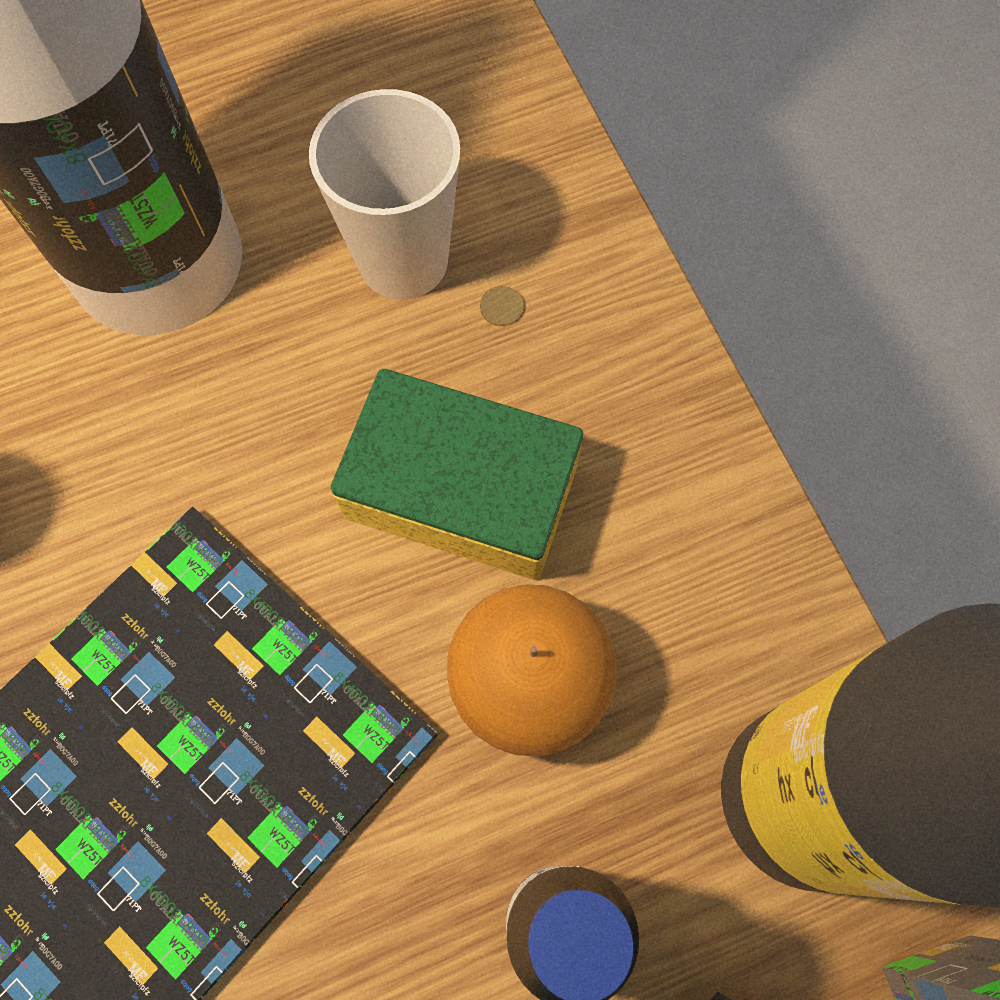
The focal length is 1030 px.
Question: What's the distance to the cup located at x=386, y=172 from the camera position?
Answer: 49.5 cm

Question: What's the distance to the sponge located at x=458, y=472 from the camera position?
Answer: 44.4 cm

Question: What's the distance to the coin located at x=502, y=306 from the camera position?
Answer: 51.3 cm

